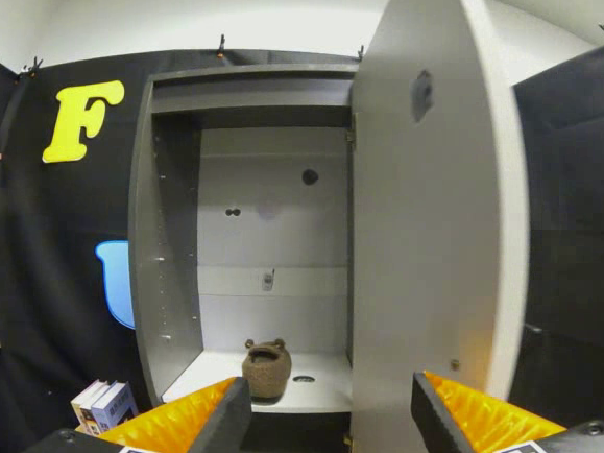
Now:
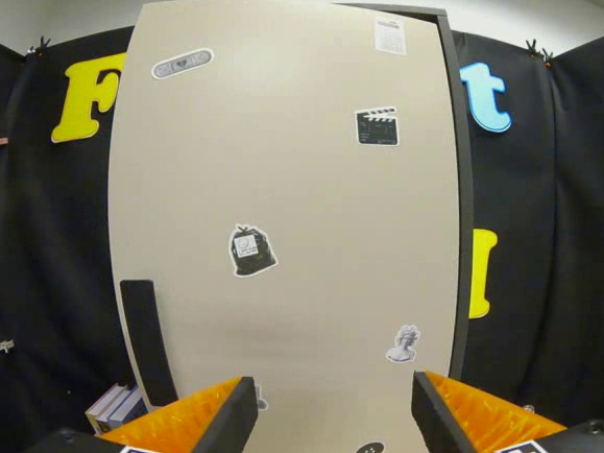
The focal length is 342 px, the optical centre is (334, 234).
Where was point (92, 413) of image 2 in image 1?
[76, 403]
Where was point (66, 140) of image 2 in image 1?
[56, 161]
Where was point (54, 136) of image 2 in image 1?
[45, 156]
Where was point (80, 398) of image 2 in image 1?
[63, 395]
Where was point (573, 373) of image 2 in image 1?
[518, 382]
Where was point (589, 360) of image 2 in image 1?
[533, 370]
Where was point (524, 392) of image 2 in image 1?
hidden
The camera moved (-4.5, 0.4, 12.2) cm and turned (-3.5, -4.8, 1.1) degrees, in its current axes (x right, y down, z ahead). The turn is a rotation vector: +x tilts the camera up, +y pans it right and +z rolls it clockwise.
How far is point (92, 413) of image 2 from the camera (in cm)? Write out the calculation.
Same point in image 1: (76, 403)
Lens distortion: too large to triangulate
Estimated depth ≈ 42.2 cm
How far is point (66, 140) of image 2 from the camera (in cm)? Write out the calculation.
Same point in image 1: (56, 161)
Lens distortion: too large to triangulate
Estimated depth ≈ 68.8 cm
